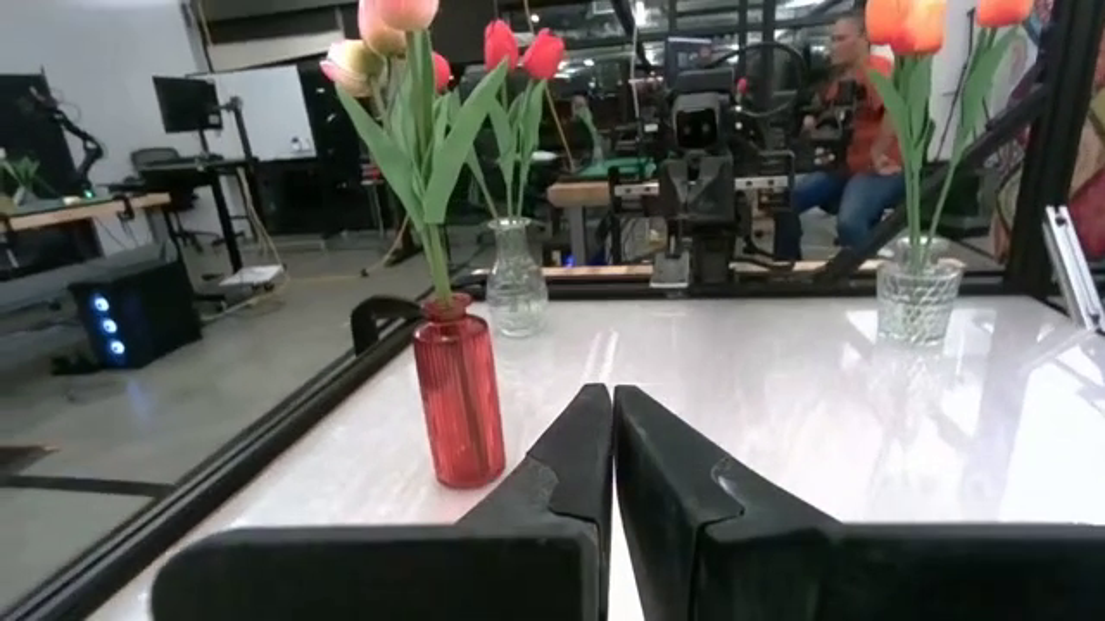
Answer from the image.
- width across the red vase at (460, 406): 5.2 cm
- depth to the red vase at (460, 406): 38.1 cm
